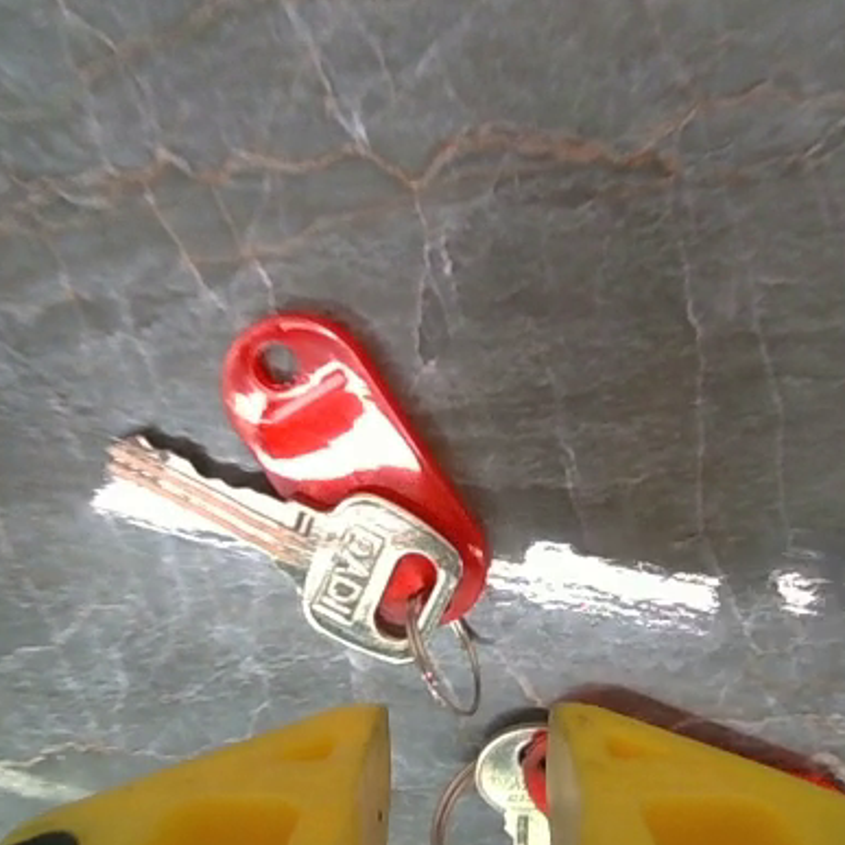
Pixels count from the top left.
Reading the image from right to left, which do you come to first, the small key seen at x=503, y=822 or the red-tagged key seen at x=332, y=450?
the small key
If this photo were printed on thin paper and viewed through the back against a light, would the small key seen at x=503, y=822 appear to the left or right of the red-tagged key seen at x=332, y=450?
left
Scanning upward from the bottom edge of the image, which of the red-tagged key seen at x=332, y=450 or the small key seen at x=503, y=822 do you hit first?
the small key
